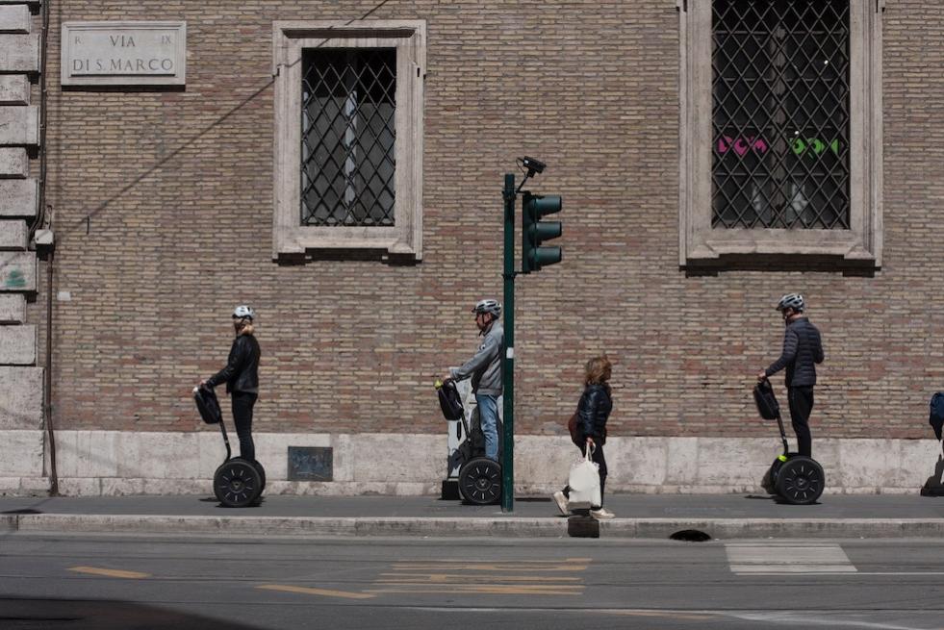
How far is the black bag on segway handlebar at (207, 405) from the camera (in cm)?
1564.8
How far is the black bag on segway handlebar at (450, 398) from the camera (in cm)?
1573.4
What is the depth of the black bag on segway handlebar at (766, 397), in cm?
1572.7
